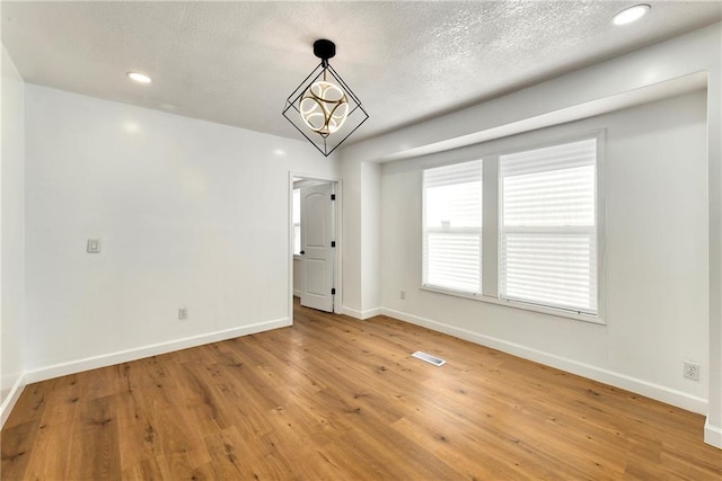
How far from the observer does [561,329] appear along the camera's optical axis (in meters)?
2.99

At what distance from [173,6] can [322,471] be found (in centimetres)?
266

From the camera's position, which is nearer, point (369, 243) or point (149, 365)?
point (149, 365)

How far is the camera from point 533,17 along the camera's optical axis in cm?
189

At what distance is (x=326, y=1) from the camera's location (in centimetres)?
174

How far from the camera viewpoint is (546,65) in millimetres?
2426

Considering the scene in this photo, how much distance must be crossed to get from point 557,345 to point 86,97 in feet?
16.1

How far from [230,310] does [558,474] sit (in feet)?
11.2

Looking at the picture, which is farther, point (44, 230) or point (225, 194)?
point (225, 194)

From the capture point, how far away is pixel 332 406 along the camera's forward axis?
2.37m

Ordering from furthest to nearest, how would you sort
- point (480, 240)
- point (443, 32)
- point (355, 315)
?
point (355, 315)
point (480, 240)
point (443, 32)

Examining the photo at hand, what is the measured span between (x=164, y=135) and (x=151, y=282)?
153 cm

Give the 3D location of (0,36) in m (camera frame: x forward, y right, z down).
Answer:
(2.04, -2.28, -1.29)

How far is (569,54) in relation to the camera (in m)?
2.27

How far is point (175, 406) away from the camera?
2363mm

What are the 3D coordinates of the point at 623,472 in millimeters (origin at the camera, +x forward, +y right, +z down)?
(1724, 1397, 1238)

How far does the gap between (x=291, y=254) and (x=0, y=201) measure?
2631mm

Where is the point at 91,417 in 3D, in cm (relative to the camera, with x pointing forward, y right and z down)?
(223, -185, 122)

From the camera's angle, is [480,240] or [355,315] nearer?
[480,240]

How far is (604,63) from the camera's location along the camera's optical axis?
2363 mm

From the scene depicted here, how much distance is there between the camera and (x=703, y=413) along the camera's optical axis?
87.9 inches

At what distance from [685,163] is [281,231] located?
3900mm

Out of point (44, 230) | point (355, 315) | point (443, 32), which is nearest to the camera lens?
point (443, 32)
